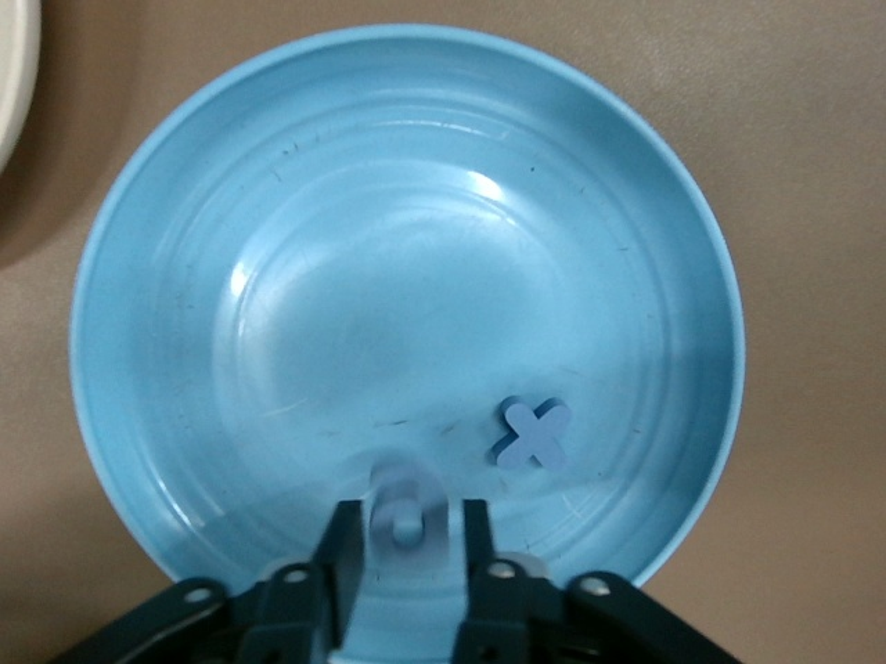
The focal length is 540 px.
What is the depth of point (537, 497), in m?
0.186
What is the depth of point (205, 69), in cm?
16.4
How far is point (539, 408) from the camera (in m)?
0.180
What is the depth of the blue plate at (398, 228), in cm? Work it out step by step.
True size ~ 19.0 cm
Edges: (74, 312), (738, 299)
Size in pixels = sqrt((738 - 74)**2 + (312 - 299)**2) = 664 px
Depth = focal length * true size / size in pixels = 540 * 19.0 / 664 = 15.5 cm
